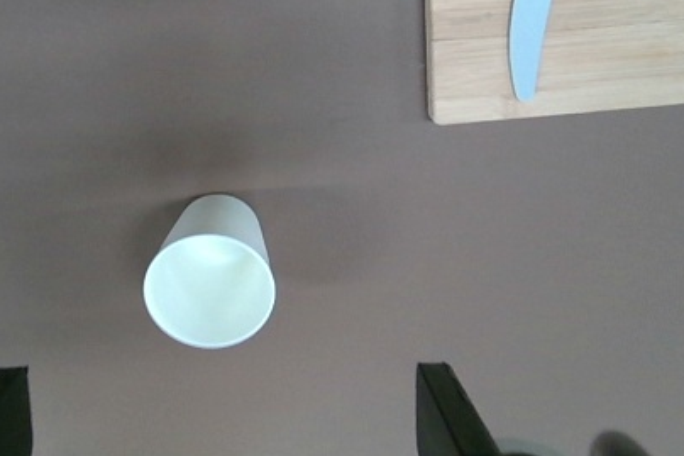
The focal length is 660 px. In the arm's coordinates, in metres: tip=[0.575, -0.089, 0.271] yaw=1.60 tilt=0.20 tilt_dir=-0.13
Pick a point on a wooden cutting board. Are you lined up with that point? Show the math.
Wooden cutting board: pixel (628, 44)
Going straight down, the gripper lands at: (258, 95)
Error right in the picture: about 0.230 m
Error up in the picture: about 0.033 m
Picture right, in the arm's axes = (cos(yaw), sin(yaw)) = (cos(1.60), sin(1.60)) = (-0.029, 1.000)
Picture up, in the arm's axes = (-sin(yaw), cos(yaw)) = (-1.000, -0.029)
Move = error right * picture right + error up * picture up = 0.230 * (-0.029, 1.000) + 0.033 * (-1.000, -0.029) = (-0.040, 0.229) m
New position = tip + move = (0.575, -0.089) + (-0.040, 0.229) = (0.535, 0.140) m
Distance to move = sqrt((-0.040)^2 + 0.229^2) = 0.232 m
Lined up (within 0.02 m)? 0.232 >= 0.02, so no
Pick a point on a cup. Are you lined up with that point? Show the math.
Cup: pixel (207, 287)
Going straight down, the gripper lands at: (258, 95)
Error right in the picture: about -0.035 m
Error up in the picture: about -0.124 m
Picture right, in the arm's axes = (cos(yaw), sin(yaw)) = (cos(1.60), sin(1.60)) = (-0.029, 1.000)
Picture up, in the arm's axes = (-sin(yaw), cos(yaw)) = (-1.000, -0.029)
Move = error right * picture right + error up * picture up = -0.035 * (-0.029, 1.000) + (-0.124) * (-1.000, -0.029) = (0.125, -0.031) m
New position = tip + move = (0.575, -0.089) + (0.125, -0.031) = (0.700, -0.120) m
Distance to move = sqrt(0.125^2 + (-0.031)^2) = 0.129 m
Lined up (within 0.02 m)? 0.129 >= 0.02, so no
